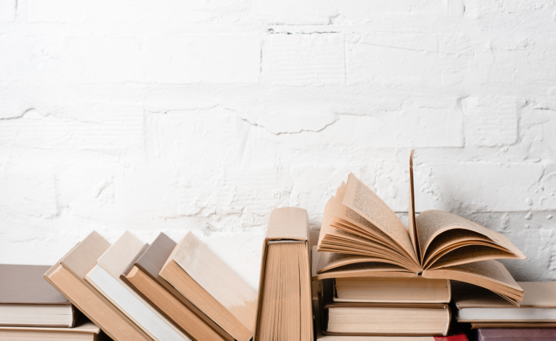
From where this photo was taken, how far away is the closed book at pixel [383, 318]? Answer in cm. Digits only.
51.6
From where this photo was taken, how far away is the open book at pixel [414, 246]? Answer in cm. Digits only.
49.1
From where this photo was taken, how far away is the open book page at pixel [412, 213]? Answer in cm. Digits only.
49.3
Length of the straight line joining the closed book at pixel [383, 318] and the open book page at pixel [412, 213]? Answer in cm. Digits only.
13.1
